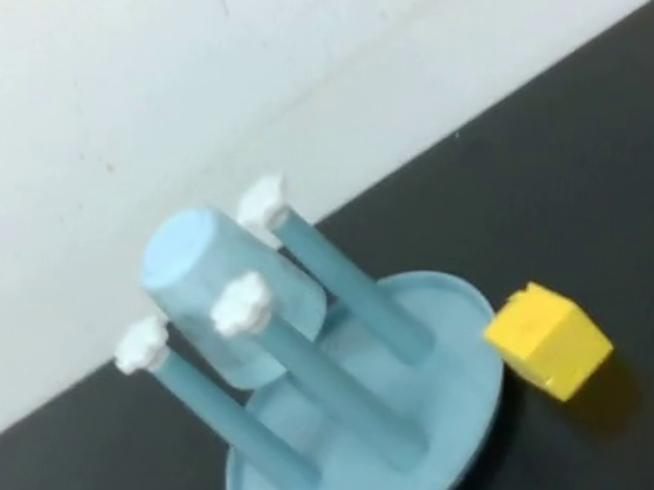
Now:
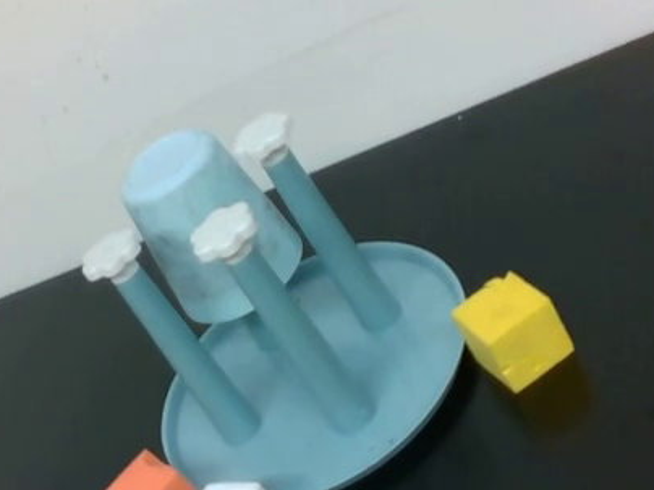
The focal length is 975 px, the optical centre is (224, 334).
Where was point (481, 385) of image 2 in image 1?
[530, 396]
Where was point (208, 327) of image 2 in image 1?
[250, 393]
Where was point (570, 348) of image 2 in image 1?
[608, 347]
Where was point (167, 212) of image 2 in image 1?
[186, 291]
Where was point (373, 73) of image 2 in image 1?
[363, 109]
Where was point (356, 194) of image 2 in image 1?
[372, 229]
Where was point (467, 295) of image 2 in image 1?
[495, 312]
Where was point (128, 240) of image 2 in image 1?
[153, 327]
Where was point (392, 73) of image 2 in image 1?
[382, 105]
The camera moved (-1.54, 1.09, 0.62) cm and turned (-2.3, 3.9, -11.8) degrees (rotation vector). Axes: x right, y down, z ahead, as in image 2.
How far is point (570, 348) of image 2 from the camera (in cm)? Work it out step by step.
Match in image 1: (608, 347)
Lens distortion: small
With the camera's turn undone = (608, 347) rotated by (2.3, -3.9, 11.8) degrees = (527, 378)
Disparity in x = 527 − 570 = -43 px
Pixels from centre = 527 − 224 = 303 px
Depth = (focal length × move right − pixels from centre × move ahead) / disparity = (975 × (-1.54) − 303 × 0.62) / (-43) = (-1501.5 − 187.86) / (-43) = -1689.36 / (-43) = 39.3 cm
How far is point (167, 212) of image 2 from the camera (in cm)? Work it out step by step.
Match in image 1: (186, 291)
Lens distortion: small
With the camera's turn undone = (186, 291) rotated by (2.3, -3.9, 11.8) degrees = (133, 238)
Disparity in x = 133 − 167 = -34 px
Pixels from centre = 133 − 224 = -91 px
Depth = (focal length × move right − pixels from centre × move ahead) / disparity = (975 × (-1.54) − (-91) × 0.62) / (-34) = (-1501.5 − (-56.42)) / (-34) = -1445.08 / (-34) = 42.5 cm
